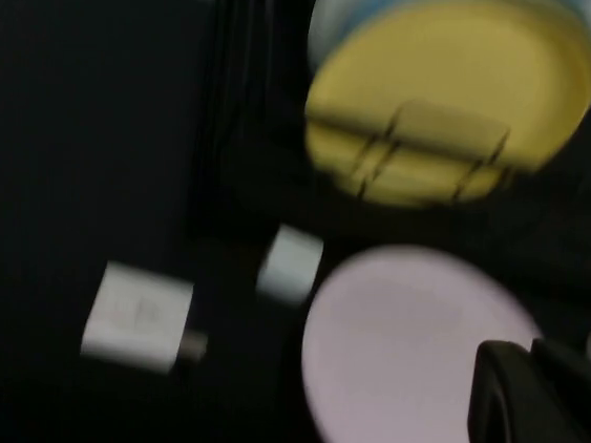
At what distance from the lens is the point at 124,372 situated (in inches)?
14.24

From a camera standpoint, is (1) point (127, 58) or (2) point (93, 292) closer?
(2) point (93, 292)

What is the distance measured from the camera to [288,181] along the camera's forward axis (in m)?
0.476

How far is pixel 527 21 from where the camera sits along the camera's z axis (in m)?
0.426

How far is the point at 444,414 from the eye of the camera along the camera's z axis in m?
0.419

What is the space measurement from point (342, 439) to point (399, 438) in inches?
1.60

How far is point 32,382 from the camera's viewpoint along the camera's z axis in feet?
1.120

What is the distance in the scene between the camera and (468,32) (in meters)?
0.428

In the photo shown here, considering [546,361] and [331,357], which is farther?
[331,357]

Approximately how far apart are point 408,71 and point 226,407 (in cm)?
25.6

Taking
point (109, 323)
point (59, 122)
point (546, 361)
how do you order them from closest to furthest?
1. point (546, 361)
2. point (109, 323)
3. point (59, 122)

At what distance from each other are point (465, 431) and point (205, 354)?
0.584 ft

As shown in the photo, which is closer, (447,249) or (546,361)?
(546,361)

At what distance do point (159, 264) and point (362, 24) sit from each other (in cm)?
20.5

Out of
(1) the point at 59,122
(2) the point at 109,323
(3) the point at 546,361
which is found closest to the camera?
(3) the point at 546,361

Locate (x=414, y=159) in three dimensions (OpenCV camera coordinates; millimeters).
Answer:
(90, -47, 483)

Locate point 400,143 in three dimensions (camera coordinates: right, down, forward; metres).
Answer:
(0.075, -0.056, 0.459)

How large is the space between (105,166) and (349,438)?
9.51 inches

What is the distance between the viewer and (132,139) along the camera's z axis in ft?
1.509

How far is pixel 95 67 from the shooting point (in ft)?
1.594

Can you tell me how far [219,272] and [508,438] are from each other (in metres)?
0.347

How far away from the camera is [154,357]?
0.372 m

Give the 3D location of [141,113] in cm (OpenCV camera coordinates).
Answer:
(-11.6, -8.1, 47.6)
